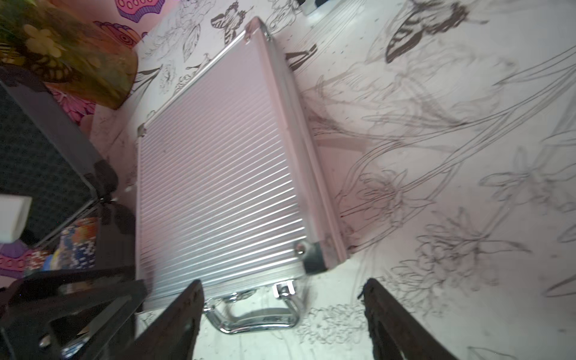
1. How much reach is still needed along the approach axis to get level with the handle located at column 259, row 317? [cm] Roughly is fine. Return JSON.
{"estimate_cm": 6}
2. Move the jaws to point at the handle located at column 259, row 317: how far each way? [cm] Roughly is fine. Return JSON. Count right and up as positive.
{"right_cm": -2, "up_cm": -11}
